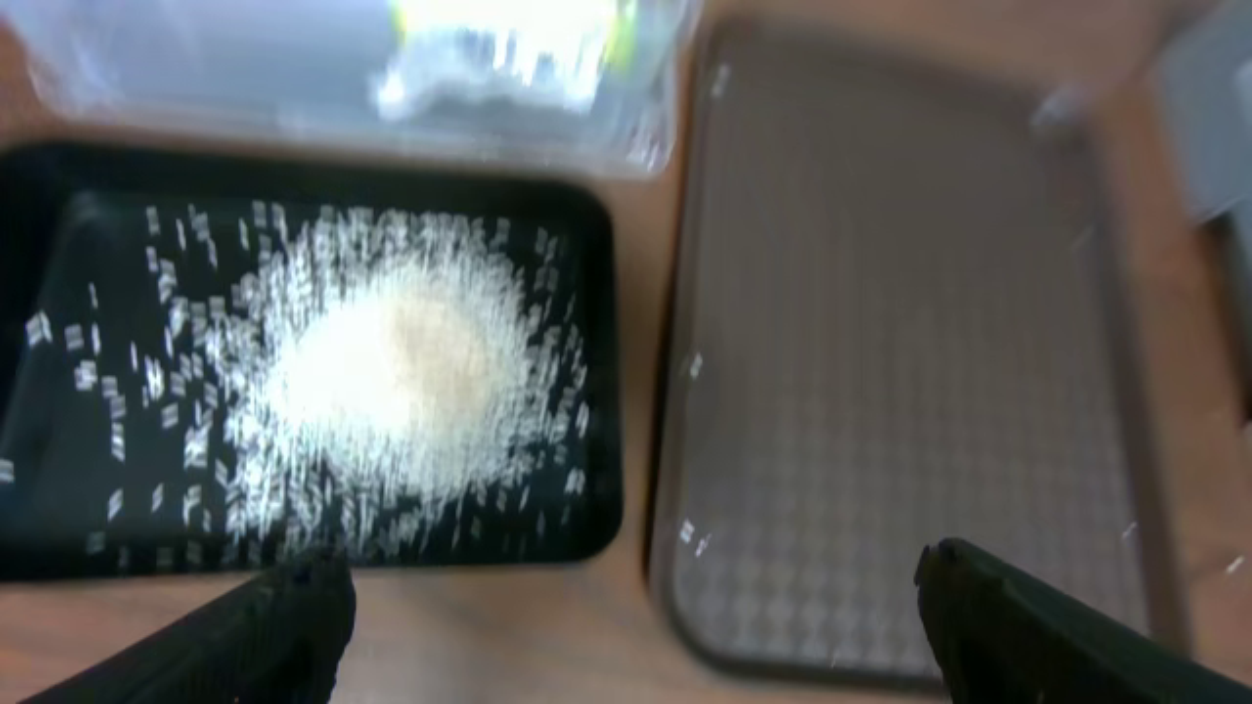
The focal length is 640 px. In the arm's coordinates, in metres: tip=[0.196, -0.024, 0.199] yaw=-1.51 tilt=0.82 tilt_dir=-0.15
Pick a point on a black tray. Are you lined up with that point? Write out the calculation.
Black tray: at (81, 188)
Going straight down, the gripper lands at: (525, 576)
Error right in the picture ≈ -0.221 m
Error up in the picture ≈ 0.173 m
Picture right, in the arm's axes = (cos(yaw), sin(yaw)) = (cos(-1.51), sin(-1.51)) = (0.061, -0.998)
Picture up, in the arm's axes = (-sin(yaw), cos(yaw)) = (0.998, 0.061)
Move = error right * picture right + error up * picture up = -0.221 * (0.061, -0.998) + 0.173 * (0.998, 0.061) = (0.159, 0.231) m
Goal = tip + move = (0.196, -0.024) + (0.159, 0.231) = (0.355, 0.207) m
Distance to move = sqrt(0.159^2 + 0.231^2) = 0.280 m
Lined up (within 0.02 m)? 0.280 >= 0.02, so no
